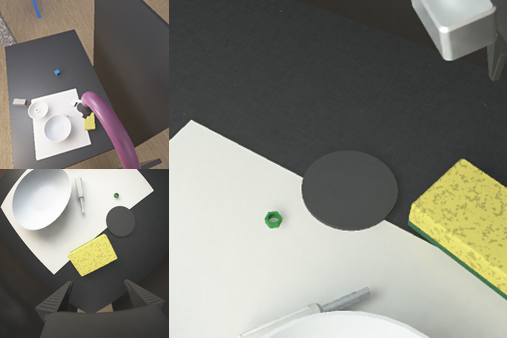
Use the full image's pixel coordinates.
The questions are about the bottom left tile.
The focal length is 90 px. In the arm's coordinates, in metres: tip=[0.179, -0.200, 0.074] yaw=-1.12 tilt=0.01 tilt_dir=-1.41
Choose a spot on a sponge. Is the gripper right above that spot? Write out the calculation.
Sponge: at (92, 255)
Where the gripper would land: (94, 254)
Gap right in the image ≈ -0.005 m
Gap up in the image ≈ -0.002 m
Image right, in the arm's axes = (cos(yaw), sin(yaw)) = (cos(-1.12), sin(-1.12)) = (0.436, -0.900)
Image up, in the arm's axes = (-sin(yaw), cos(yaw)) = (0.900, 0.436)
Move = gap right * image right + gap up * image up = -0.005 * (0.436, -0.900) + (-0.002) * (0.900, 0.436) = (-0.004, 0.004) m
Goal = tip + move = (0.179, -0.200) + (-0.004, 0.004) = (0.175, -0.196) m
Distance to move = sqrt((-0.004)^2 + 0.004^2) = 0.006 m
Lined up (within 0.02 m)? 0.006 < 0.02, so yes
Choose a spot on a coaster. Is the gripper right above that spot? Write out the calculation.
Coaster: at (120, 221)
Where the gripper would land: (94, 254)
Gap right in the image ≈ 0.072 m
Gap up in the image ≈ 0.086 m
Image right, in the arm's axes = (cos(yaw), sin(yaw)) = (cos(-1.12), sin(-1.12)) = (0.436, -0.900)
Image up, in the arm's axes = (-sin(yaw), cos(yaw)) = (0.900, 0.436)
Move = gap right * image right + gap up * image up = 0.072 * (0.436, -0.900) + 0.086 * (0.900, 0.436) = (0.109, -0.027) m
Goal = tip + move = (0.179, -0.200) + (0.109, -0.027) = (0.288, -0.227) m
Distance to move = sqrt(0.109^2 + (-0.027)^2) = 0.112 m
Lined up (within 0.02 m)? 0.112 >= 0.02, so no
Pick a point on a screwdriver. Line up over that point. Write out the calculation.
Screwdriver: at (79, 192)
Where the gripper would land: (94, 254)
Gap right in the image ≈ -0.036 m
Gap up in the image ≈ 0.162 m
Image right, in the arm's axes = (cos(yaw), sin(yaw)) = (cos(-1.12), sin(-1.12)) = (0.436, -0.900)
Image up, in the arm's axes = (-sin(yaw), cos(yaw)) = (0.900, 0.436)
Move = gap right * image right + gap up * image up = -0.036 * (0.436, -0.900) + 0.162 * (0.900, 0.436) = (0.130, 0.103) m
Goal = tip + move = (0.179, -0.200) + (0.130, 0.103) = (0.309, -0.097) m
Distance to move = sqrt(0.130^2 + 0.103^2) = 0.166 m
Lined up to begin with (within 0.02 m)? 0.166 >= 0.02, so no
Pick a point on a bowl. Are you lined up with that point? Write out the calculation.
Bowl: at (40, 197)
Where the gripper would land: (94, 254)
Gap right in the image ≈ -0.155 m
Gap up in the image ≈ 0.167 m
Image right, in the arm's axes = (cos(yaw), sin(yaw)) = (cos(-1.12), sin(-1.12)) = (0.436, -0.900)
Image up, in the arm's axes = (-sin(yaw), cos(yaw)) = (0.900, 0.436)
Move = gap right * image right + gap up * image up = -0.155 * (0.436, -0.900) + 0.167 * (0.900, 0.436) = (0.083, 0.212) m
Goal = tip + move = (0.179, -0.200) + (0.083, 0.212) = (0.262, 0.012) m
Distance to move = sqrt(0.083^2 + 0.212^2) = 0.228 m
Lined up (within 0.02 m)? 0.228 >= 0.02, so no
